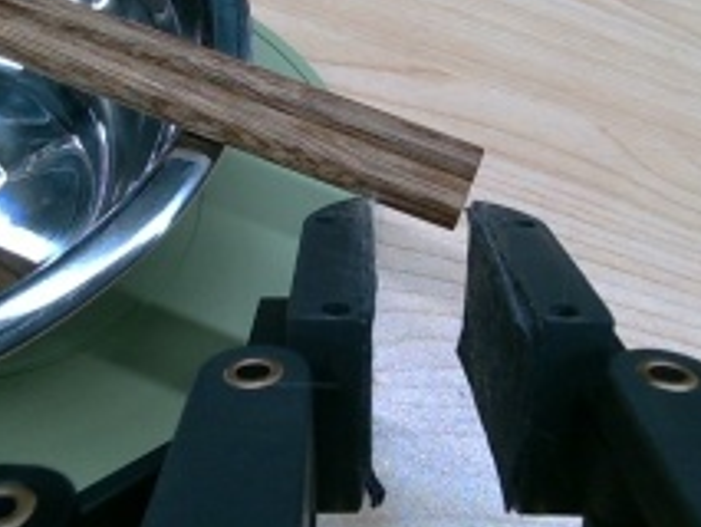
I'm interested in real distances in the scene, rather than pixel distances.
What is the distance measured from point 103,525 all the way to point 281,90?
0.184ft

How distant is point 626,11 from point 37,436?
20.3 centimetres

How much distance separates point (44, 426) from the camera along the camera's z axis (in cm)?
12.9

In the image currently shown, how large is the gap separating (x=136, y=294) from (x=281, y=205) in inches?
1.48

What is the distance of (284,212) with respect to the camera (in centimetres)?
16.1

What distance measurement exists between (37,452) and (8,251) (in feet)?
0.132

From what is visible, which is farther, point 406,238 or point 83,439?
point 406,238

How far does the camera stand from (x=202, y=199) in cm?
15.9

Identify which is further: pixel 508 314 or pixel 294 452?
pixel 508 314

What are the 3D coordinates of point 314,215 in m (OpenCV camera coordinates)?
(-0.005, -0.007, 0.100)

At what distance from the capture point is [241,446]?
62 millimetres

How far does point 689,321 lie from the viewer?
165 millimetres

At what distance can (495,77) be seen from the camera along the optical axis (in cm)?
19.8

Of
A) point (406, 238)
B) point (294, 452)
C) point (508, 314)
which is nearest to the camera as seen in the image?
point (294, 452)

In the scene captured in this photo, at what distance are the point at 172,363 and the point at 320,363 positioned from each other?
6.9 cm

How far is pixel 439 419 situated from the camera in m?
0.145

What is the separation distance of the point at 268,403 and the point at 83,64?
5.5cm

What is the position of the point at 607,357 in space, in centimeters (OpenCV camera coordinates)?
(2.7, 1.0, 7.5)

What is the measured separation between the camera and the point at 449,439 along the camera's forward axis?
0.143m

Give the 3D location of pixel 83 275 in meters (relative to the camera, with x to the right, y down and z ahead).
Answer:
(-0.035, 0.001, 0.093)

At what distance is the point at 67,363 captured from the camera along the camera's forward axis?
0.444 ft

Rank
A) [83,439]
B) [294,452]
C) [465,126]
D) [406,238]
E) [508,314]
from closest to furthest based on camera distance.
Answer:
[294,452], [508,314], [83,439], [406,238], [465,126]

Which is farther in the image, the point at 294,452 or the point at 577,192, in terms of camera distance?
the point at 577,192
